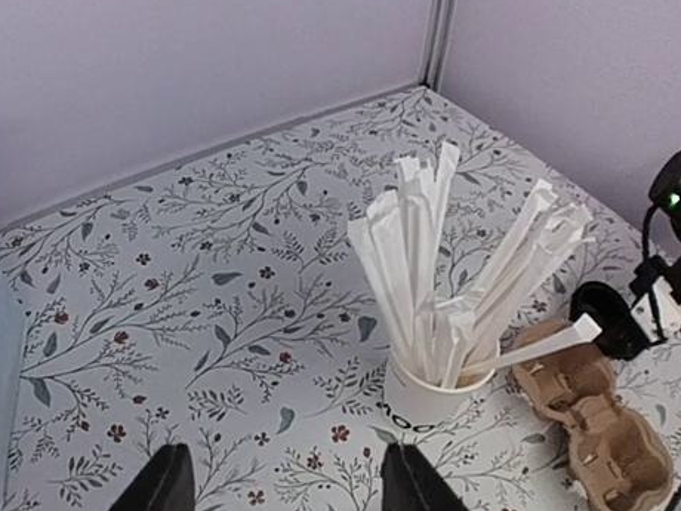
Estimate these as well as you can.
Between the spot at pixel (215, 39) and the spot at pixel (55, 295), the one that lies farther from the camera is the spot at pixel (215, 39).
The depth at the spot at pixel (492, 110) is 0.871 m.
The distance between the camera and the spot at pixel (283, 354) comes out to 0.481 m.
